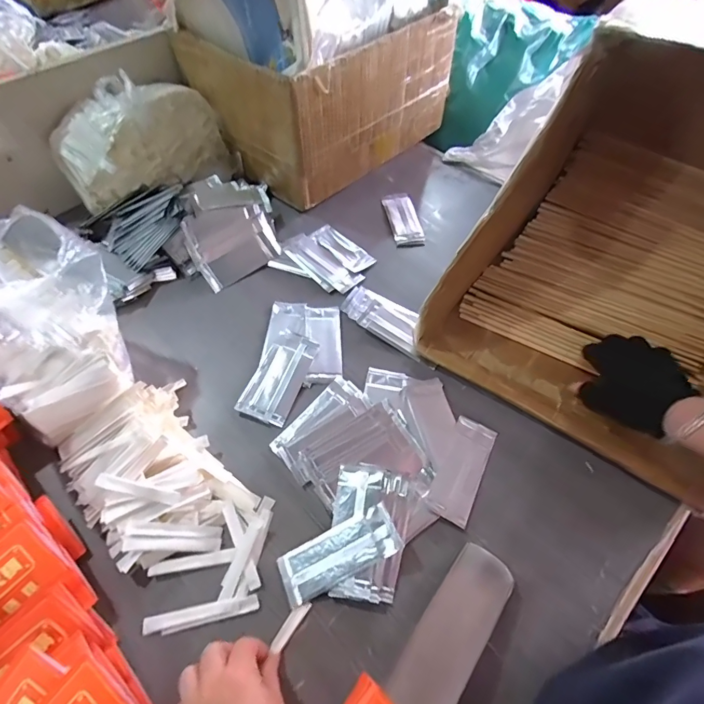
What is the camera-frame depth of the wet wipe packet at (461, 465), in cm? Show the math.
Opposite edges: (477, 423), (443, 518)
Actual size across the line of sight ≈ 11.5 cm
Size in the image = √((477 − 443)² + (518 − 423)²) = 101 px
Focal length ≈ 410 px
Depth = focal length × actual size ÷ size in the image = 410 × 11.5 ÷ 101 = 46.7 cm
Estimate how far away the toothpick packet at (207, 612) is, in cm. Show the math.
Opposite edges: (142, 629), (258, 602)
Actual size across the line of sight ≈ 11.5 cm
Size in the image = √((258 − 142)² + (629 − 602)²) = 119 px
Depth = focal length × actual size ÷ size in the image = 410 × 11.5 ÷ 119 = 39.6 cm
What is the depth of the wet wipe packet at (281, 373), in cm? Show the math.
Opposite edges: (297, 333), (257, 419)
Actual size across the line of sight ≈ 12.2 cm
Size in the image = √((297 − 257)² + (419 − 333)²) = 95 px
Depth = focal length × actual size ÷ size in the image = 410 × 12.2 ÷ 95 = 52.7 cm
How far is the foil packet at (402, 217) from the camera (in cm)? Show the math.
Opposite edges: (394, 194), (413, 246)
Actual size across the line of sight ≈ 9.6 cm
Size in the image = √((413 − 394)² + (246 − 194)²) = 55 px
Depth = focal length × actual size ÷ size in the image = 410 × 9.6 ÷ 55 = 71.6 cm
